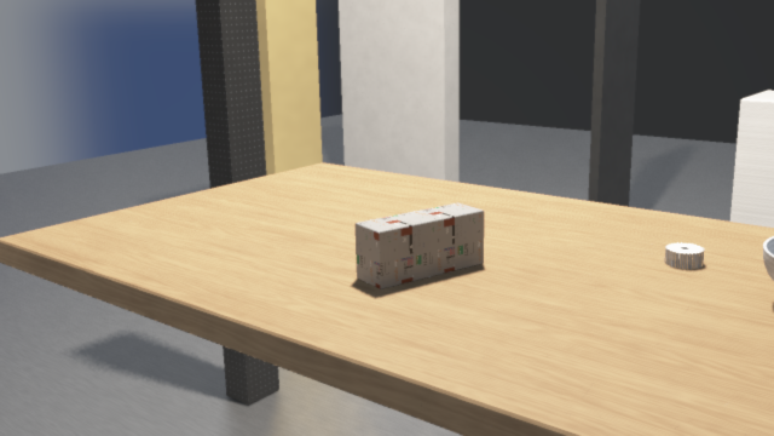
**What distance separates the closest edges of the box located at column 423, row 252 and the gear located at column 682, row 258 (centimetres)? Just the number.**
18.0

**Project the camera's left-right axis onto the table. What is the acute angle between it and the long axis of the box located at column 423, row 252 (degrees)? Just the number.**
34

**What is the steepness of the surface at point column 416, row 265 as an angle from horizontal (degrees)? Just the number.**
90

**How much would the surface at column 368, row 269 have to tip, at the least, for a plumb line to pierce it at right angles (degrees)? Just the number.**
90

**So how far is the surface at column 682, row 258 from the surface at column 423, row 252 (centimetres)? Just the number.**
25.5

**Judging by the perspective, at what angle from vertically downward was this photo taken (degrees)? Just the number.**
75

